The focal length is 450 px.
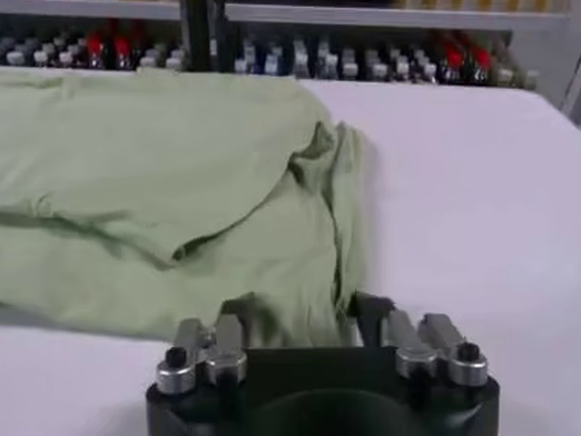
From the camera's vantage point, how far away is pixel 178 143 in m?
0.36

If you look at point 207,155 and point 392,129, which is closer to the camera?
point 207,155

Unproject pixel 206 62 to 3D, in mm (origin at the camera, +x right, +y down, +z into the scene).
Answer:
(-212, -392, 1121)

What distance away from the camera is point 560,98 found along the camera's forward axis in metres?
1.21

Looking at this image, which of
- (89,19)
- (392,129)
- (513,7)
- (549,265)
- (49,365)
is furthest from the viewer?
(89,19)

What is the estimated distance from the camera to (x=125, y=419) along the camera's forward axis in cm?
18.5

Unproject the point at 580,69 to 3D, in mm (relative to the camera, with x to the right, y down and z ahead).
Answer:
(688, -353, 1037)

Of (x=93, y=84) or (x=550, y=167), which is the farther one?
(x=93, y=84)

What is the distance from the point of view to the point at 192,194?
29.9 centimetres

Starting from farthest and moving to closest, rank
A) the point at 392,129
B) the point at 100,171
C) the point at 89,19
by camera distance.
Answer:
the point at 89,19, the point at 392,129, the point at 100,171

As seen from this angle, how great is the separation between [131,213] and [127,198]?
14 mm

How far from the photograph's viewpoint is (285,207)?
28.9cm

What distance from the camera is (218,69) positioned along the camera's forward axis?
114.3 centimetres

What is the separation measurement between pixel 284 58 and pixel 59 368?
4.002 feet

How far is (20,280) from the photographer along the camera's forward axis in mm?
236

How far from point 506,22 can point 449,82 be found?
0.19 meters

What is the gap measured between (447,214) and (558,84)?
1.17 m

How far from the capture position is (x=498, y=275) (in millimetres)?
253

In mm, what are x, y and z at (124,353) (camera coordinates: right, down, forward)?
(-79, 65, 214)

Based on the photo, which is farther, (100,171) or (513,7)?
(513,7)

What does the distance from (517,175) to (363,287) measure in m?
0.18

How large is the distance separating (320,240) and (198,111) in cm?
21.0

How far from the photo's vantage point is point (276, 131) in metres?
0.37
